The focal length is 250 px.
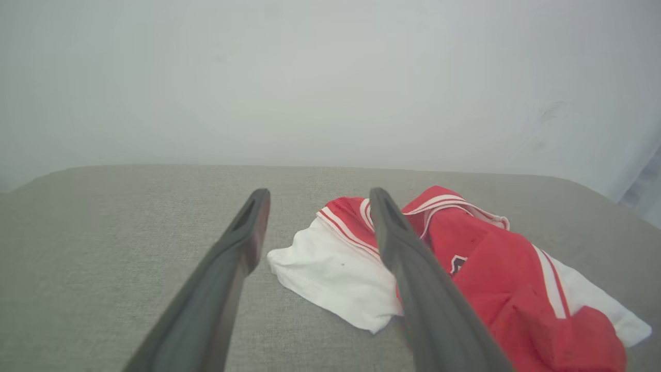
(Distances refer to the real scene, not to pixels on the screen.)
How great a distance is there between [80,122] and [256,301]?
61.1cm

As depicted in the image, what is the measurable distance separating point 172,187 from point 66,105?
1.284 ft

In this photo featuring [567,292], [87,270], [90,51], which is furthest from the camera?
[90,51]

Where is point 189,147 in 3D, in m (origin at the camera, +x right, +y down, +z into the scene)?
(-0.320, -0.069, 0.585)

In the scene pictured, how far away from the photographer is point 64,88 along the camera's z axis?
0.494m

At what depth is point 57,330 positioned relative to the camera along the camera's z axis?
7.17 inches

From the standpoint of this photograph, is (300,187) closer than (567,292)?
No

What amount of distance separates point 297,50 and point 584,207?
61.0 centimetres

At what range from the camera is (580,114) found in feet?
2.189

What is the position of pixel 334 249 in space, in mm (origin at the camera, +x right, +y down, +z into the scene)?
(7, 70, 243)

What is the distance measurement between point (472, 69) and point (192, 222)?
0.645 meters

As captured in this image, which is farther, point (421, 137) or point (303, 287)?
point (421, 137)

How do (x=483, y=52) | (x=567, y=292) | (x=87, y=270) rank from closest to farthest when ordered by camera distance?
(x=567, y=292), (x=87, y=270), (x=483, y=52)

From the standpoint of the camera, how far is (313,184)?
40.6 cm

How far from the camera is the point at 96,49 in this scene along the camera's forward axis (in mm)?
471

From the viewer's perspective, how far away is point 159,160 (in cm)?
59.1

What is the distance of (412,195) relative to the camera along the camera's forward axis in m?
0.398

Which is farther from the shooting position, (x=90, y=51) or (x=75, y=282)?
(x=90, y=51)

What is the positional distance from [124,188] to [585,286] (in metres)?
0.526

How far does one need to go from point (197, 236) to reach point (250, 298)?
4.11 inches

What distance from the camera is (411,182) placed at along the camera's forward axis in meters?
0.438

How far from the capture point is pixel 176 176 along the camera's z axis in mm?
398

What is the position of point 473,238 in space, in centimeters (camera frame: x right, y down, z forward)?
(12.9, 5.4, 22.1)
